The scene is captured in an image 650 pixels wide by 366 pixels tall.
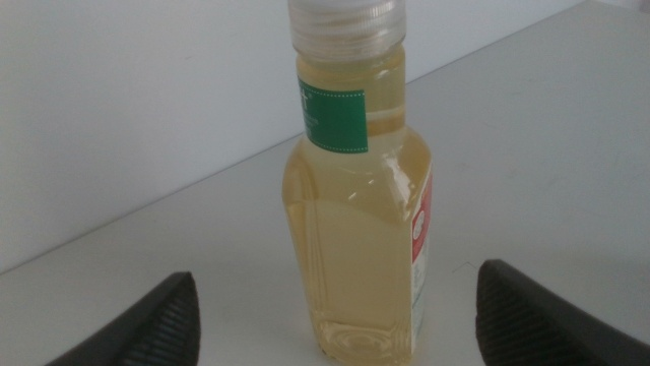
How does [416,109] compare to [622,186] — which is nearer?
[622,186]

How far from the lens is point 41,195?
34.1 centimetres

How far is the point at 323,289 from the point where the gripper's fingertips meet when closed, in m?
0.105

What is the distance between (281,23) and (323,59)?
0.583ft

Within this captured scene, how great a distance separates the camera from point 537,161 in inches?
15.14

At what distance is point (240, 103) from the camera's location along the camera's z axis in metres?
0.396

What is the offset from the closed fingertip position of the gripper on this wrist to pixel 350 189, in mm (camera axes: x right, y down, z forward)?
(4, -27, 60)

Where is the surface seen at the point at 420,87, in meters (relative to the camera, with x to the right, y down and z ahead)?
(0.098, -0.105, 0.495)

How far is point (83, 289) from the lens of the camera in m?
0.322

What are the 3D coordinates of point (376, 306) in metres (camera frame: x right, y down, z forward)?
(0.023, 0.059, 0.225)

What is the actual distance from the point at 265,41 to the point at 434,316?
25.0 centimetres

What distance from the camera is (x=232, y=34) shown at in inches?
14.09

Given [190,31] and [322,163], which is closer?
[322,163]

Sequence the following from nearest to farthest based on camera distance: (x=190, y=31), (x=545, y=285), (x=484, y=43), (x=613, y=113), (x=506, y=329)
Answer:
(x=506, y=329) < (x=545, y=285) < (x=190, y=31) < (x=613, y=113) < (x=484, y=43)

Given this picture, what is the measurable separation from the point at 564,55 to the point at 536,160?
21.2cm

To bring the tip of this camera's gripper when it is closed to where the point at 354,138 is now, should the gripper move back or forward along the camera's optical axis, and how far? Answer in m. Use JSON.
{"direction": "forward", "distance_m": 0.058}

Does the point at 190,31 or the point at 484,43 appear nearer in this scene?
the point at 190,31

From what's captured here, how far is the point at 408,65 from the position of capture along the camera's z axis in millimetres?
489

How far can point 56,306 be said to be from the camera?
312 millimetres

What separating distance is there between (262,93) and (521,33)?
36.8cm

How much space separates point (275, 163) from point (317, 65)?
0.216 meters

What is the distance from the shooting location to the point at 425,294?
0.291 m

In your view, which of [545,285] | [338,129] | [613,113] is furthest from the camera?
[613,113]

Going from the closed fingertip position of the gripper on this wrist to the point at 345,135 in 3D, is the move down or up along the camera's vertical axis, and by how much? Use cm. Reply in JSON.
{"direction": "up", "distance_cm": 4.8}

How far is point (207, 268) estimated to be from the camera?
1.070 ft

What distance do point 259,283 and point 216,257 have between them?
43 millimetres

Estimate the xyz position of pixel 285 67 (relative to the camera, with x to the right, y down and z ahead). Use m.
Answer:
(-0.039, -0.103, 0.403)
